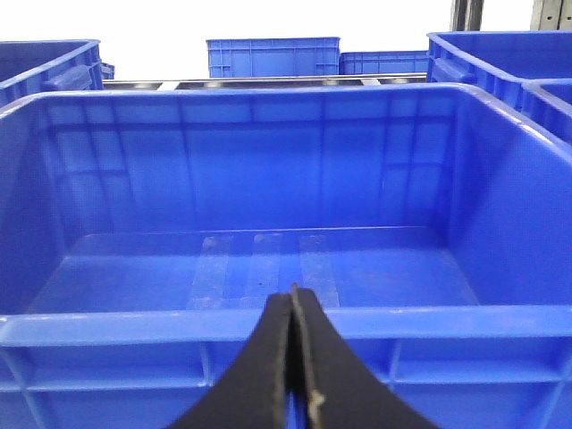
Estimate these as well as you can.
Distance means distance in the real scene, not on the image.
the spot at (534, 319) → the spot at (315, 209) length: 13.2 in
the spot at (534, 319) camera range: 6.1 in
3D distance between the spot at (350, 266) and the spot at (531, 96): 9.0 in
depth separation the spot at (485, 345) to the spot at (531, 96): 9.3 in
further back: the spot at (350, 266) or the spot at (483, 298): the spot at (350, 266)
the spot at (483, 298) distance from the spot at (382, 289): 3.4 in
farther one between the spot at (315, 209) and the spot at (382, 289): the spot at (315, 209)
